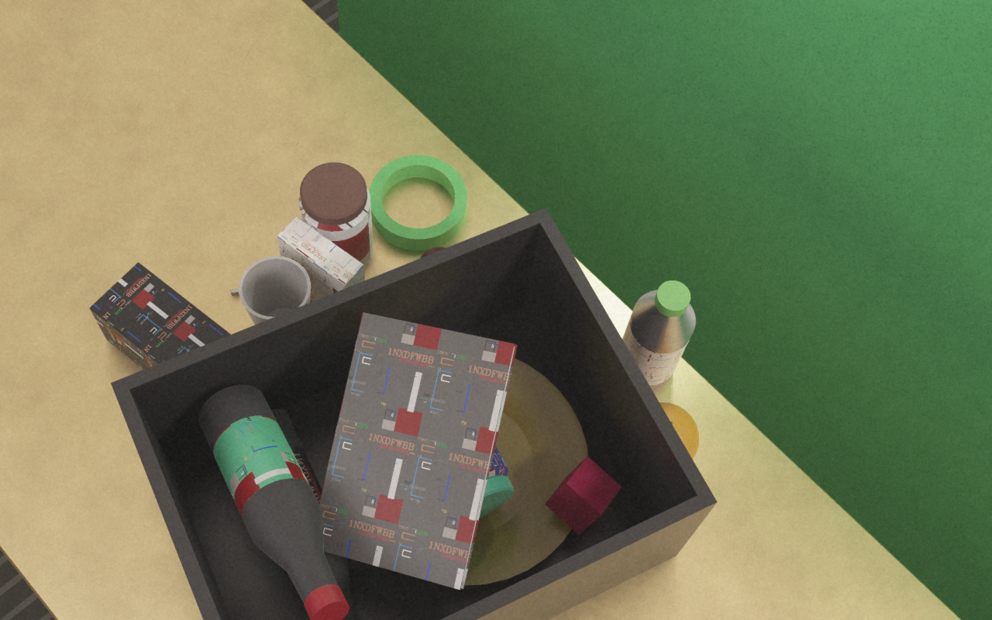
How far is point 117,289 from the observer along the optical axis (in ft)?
3.724

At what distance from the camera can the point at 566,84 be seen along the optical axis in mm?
1610

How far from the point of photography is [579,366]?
1141mm

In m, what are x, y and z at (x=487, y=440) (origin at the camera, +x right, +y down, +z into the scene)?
(-0.006, 0.104, 0.972)

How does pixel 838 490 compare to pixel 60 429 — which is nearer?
pixel 60 429

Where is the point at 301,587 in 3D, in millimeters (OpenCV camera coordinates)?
(-149, 212, 934)

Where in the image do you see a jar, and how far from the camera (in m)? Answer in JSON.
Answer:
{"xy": [339, 208], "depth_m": 1.135}

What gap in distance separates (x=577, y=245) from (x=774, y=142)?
0.573 meters

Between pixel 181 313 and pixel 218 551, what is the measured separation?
0.723ft

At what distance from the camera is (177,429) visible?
1100 mm

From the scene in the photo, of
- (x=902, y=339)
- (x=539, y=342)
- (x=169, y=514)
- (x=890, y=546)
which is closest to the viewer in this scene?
(x=169, y=514)

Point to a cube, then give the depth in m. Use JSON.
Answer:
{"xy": [583, 495], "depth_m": 1.063}

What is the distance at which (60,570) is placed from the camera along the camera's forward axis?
3.579 ft

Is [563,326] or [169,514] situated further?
[563,326]

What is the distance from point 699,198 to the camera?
1.536 meters

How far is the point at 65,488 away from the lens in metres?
1.124

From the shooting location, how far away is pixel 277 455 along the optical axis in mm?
1003

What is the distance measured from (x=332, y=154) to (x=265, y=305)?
0.199 m

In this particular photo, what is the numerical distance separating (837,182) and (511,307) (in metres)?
0.386
